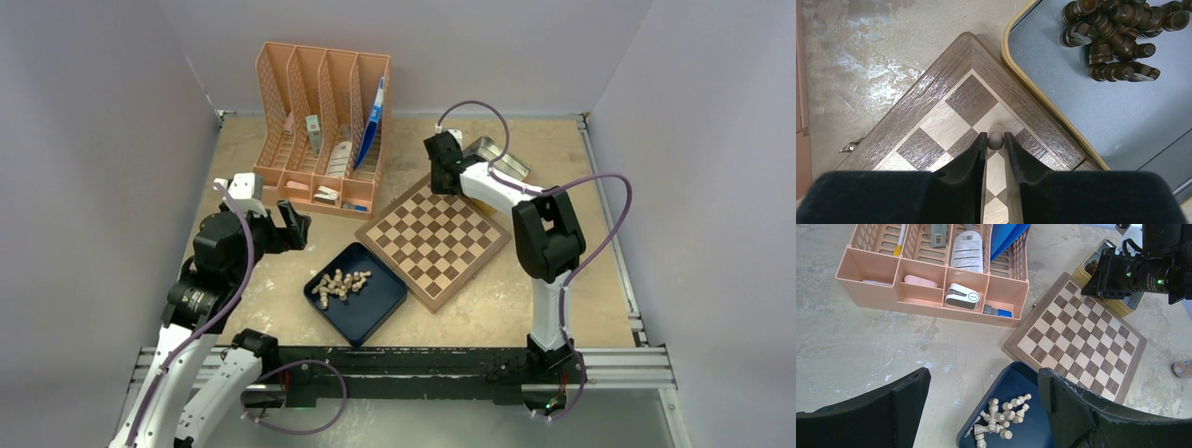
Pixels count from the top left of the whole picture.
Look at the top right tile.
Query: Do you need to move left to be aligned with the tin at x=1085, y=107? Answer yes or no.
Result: no
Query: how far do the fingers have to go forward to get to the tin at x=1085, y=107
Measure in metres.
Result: 0.04 m
